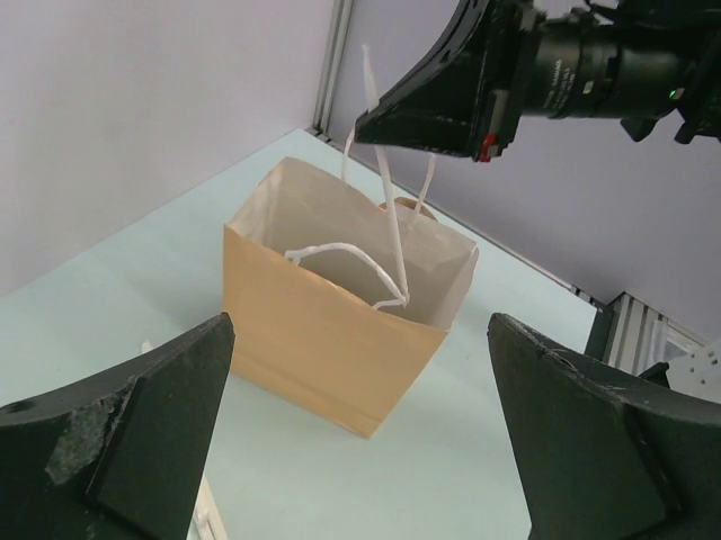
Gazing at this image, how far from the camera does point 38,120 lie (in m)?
0.47

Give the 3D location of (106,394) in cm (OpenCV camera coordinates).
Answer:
(-4.9, 2.3, 8.3)

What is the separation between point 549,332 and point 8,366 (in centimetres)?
76.9

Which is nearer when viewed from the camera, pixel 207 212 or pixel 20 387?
pixel 20 387

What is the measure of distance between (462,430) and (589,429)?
551 millimetres

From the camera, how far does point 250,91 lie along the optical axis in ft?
2.44

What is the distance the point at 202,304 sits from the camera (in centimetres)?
62.0

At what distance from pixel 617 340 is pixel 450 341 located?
0.33 metres

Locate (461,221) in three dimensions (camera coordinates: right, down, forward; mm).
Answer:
(205, -111, 931)

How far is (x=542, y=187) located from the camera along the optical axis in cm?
82.0

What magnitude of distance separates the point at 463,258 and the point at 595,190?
47.7 centimetres

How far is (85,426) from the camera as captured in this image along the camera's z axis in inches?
2.80

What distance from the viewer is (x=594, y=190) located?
0.78 metres

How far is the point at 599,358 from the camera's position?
749 millimetres

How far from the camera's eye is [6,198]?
0.49 meters

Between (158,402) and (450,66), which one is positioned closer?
(158,402)

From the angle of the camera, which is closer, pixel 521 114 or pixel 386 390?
pixel 521 114

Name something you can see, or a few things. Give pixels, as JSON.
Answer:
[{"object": "thin white paper-wrapped straw", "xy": [392, 225]}]
